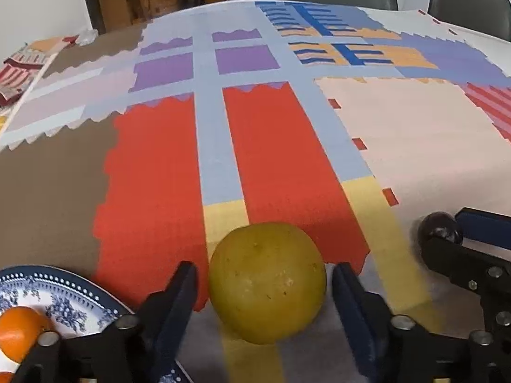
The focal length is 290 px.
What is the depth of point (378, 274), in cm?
13.9
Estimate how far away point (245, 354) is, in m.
0.12
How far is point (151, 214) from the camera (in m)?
0.16
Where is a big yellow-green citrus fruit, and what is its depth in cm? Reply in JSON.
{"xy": [268, 283], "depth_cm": 9.3}
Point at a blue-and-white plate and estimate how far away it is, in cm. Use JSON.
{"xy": [91, 297], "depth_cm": 11.5}
